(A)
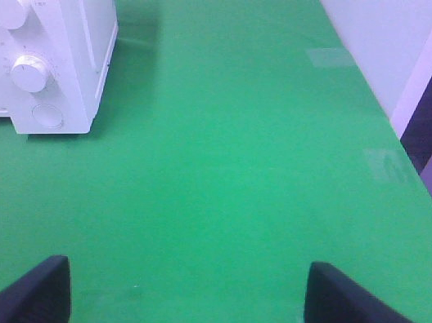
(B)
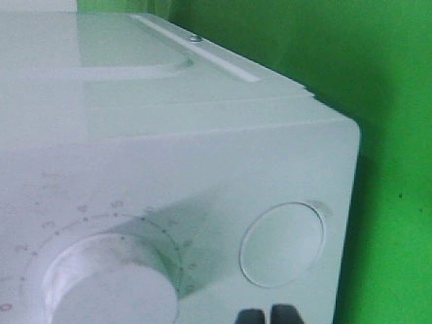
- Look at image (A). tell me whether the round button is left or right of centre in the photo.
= left
